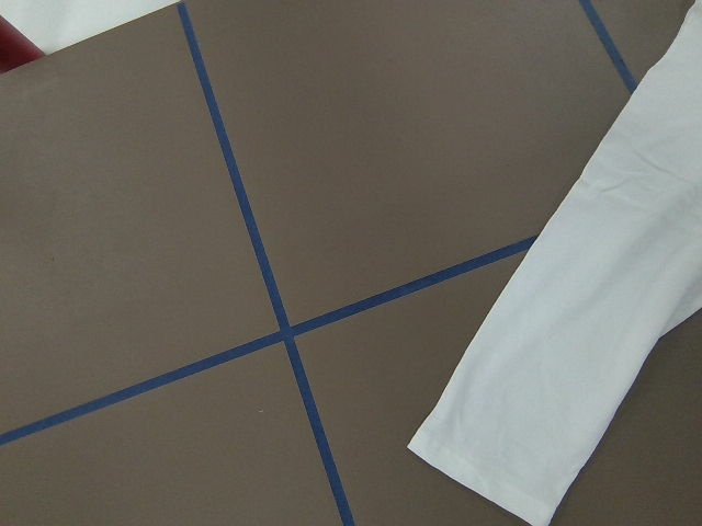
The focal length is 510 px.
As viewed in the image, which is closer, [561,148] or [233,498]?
[233,498]

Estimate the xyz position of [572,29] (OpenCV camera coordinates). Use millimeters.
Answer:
(225, -243, 520)

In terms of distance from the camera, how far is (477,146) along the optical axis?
1.661 feet

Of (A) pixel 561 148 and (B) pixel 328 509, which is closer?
(B) pixel 328 509

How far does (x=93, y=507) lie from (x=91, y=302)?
7.68 inches

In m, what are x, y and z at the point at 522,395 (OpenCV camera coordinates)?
(0.153, 0.115, 0.455)

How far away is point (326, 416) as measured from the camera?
470 mm

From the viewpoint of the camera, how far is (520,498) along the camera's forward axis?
0.44m

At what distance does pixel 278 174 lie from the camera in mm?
524

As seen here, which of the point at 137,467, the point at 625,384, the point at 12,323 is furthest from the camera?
the point at 12,323

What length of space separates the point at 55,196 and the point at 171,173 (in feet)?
0.43

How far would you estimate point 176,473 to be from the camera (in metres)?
0.47

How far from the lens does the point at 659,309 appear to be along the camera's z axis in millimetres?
453

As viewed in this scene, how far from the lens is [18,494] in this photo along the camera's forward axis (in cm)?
48.5

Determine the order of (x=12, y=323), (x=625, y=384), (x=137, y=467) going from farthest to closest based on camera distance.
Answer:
1. (x=12, y=323)
2. (x=137, y=467)
3. (x=625, y=384)

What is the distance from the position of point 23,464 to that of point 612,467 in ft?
1.78

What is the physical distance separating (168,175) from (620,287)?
45.7 cm

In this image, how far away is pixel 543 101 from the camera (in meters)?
0.51

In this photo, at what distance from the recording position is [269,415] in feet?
1.56

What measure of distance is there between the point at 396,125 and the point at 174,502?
0.42m

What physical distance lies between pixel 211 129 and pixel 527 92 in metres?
0.33

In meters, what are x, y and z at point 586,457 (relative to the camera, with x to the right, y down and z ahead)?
(0.202, 0.165, 0.438)

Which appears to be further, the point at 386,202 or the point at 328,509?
the point at 386,202
